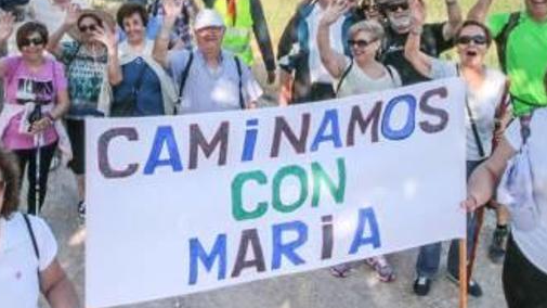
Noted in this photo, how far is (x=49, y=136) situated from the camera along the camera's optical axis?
4943 millimetres

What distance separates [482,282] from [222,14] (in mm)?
3110

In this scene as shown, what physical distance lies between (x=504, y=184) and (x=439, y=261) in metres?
1.92

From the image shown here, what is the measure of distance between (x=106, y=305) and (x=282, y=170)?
103cm

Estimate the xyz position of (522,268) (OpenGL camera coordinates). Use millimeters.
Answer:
(1115, -511, -3182)

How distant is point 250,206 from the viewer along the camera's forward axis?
325 centimetres

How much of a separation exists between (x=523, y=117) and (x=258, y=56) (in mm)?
8768

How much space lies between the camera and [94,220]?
2.82 m

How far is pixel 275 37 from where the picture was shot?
12949 millimetres

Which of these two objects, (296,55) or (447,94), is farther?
(296,55)

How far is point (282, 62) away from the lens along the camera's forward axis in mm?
5701

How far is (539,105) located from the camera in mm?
4860

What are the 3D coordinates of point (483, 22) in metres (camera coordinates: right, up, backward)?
(1.44, 0.91, -4.80)

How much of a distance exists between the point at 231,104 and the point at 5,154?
8.01 feet

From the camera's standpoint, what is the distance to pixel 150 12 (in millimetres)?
6700

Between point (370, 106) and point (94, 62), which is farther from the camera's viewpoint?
point (94, 62)

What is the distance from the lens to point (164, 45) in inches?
191

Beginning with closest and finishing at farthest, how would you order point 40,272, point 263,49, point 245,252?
point 40,272 → point 245,252 → point 263,49

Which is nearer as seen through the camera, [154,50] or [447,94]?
[447,94]

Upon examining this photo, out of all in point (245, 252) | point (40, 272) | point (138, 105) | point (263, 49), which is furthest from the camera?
point (263, 49)

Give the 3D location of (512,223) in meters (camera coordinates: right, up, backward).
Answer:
(1.10, -0.32, -3.26)

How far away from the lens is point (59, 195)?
6397 millimetres

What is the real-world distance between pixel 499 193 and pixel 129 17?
3010 millimetres
